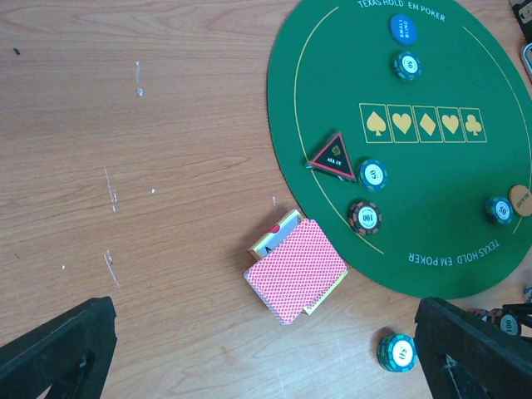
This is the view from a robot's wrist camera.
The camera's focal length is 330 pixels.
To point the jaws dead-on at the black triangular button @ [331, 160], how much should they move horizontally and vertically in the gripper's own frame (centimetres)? Shift 7.8 cm right and 4.6 cm down.
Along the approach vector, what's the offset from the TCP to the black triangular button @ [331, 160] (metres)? That'd be 0.299 m.
